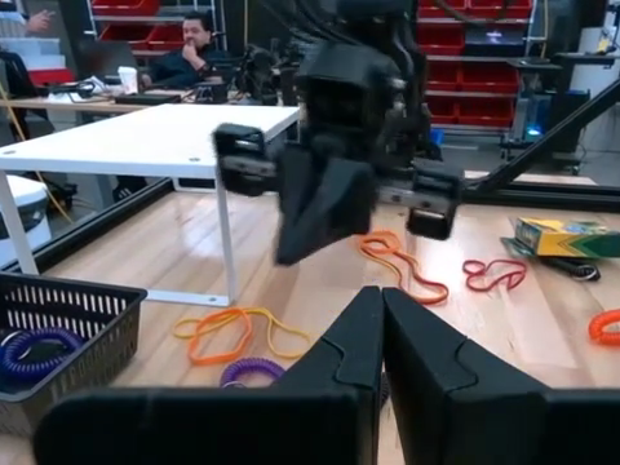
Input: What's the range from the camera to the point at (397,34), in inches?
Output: 12.0 inches
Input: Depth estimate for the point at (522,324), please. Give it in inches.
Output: 14.1 inches
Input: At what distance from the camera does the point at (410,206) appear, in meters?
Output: 0.286 meters
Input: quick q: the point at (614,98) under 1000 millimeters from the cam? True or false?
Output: true
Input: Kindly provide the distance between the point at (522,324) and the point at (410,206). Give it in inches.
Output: 6.8 inches
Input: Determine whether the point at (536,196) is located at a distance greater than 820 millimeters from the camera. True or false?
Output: false
